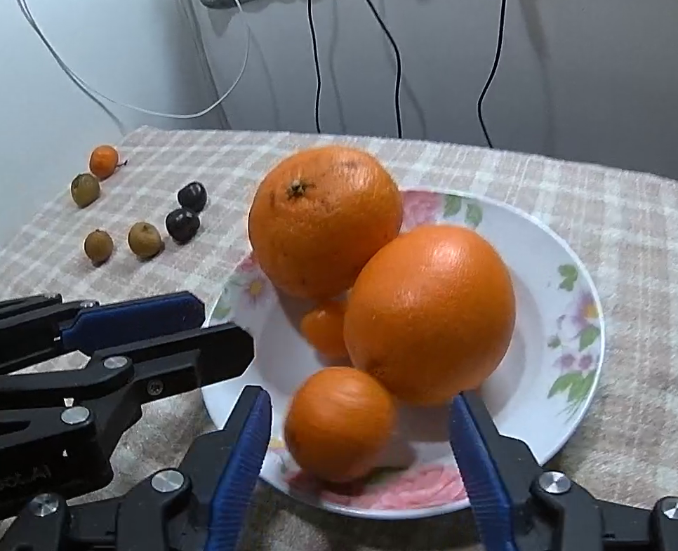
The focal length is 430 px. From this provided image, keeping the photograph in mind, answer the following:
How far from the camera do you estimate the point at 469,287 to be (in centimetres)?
14.5

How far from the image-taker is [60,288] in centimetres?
30.1

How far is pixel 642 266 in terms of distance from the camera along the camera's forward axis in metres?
0.214

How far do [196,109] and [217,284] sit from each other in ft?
1.563

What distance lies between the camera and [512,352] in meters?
0.182

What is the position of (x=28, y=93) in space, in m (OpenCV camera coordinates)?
(-0.367, -0.217, 0.378)

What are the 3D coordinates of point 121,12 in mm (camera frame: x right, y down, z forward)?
(-298, -359, 454)

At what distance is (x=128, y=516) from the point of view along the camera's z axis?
0.210 ft

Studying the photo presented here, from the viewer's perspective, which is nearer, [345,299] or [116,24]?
[345,299]

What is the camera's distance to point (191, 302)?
170mm

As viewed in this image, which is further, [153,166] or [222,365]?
[153,166]

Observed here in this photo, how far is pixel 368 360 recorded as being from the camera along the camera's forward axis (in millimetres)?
153

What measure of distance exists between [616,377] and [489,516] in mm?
140

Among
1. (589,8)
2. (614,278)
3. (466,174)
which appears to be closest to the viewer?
(614,278)

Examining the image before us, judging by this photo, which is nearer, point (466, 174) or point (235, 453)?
point (235, 453)

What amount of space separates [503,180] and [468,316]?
0.622 feet

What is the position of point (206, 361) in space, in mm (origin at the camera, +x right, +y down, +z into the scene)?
(-42, 27, 132)

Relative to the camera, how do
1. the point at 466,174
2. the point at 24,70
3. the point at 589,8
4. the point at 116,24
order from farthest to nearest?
the point at 116,24 > the point at 24,70 > the point at 589,8 > the point at 466,174

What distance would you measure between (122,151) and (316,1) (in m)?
0.306

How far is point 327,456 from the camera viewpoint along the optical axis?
5.03 inches

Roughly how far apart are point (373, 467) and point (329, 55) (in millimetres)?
524

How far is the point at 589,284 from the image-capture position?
6.72 inches

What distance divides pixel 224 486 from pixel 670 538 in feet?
0.290
